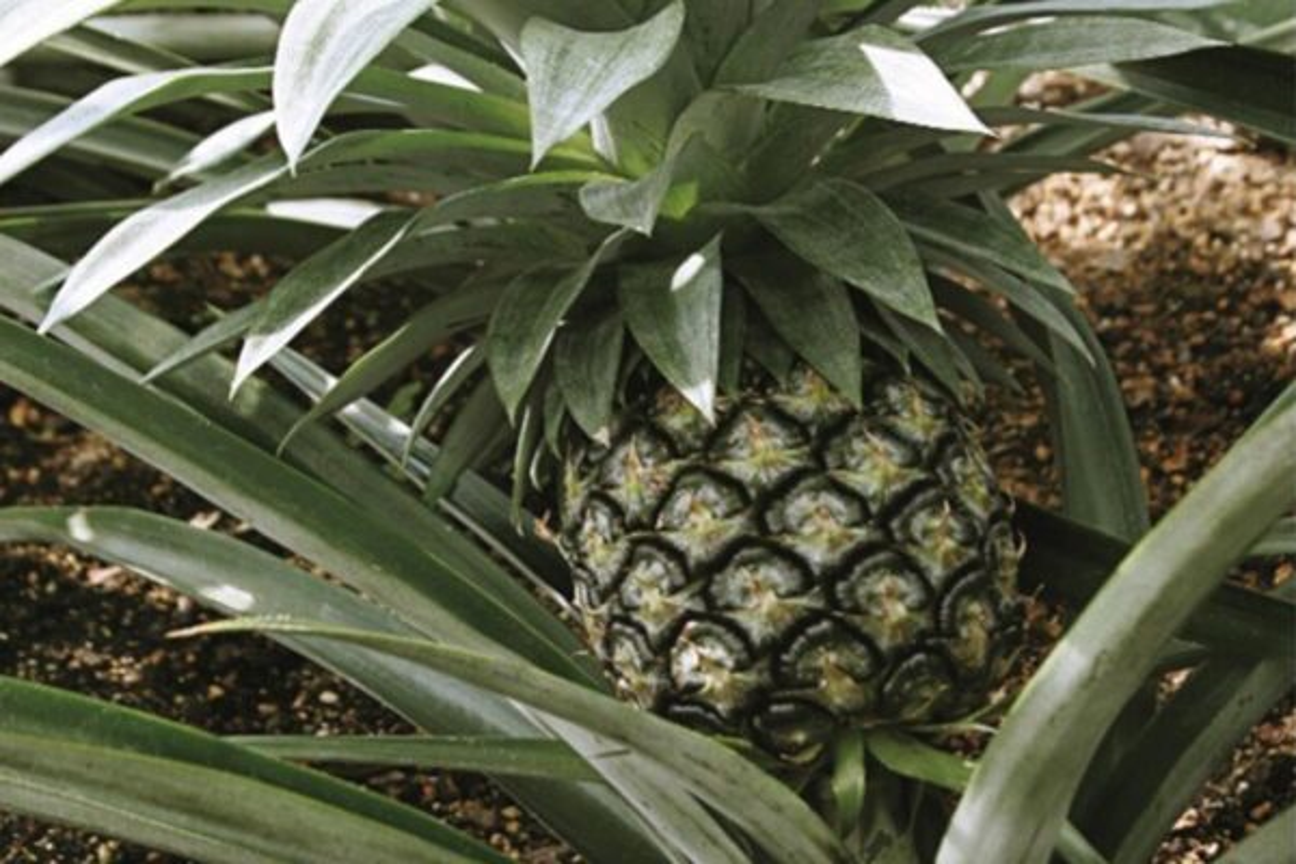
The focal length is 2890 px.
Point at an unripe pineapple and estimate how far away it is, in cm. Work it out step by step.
Position in the image: (795, 560)
Endpoints: (562, 543), (1016, 573)
Span in pixels = √((1016 - 562)² + (573 - 543)²) = 455 px
Physical span ≈ 11.5 cm
Depth = focal length × physical span / span in pixels = 2890 × 11.5 / 455 = 73.0 cm
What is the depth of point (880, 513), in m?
0.723
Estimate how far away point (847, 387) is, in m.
0.711
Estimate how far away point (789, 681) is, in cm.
72.7
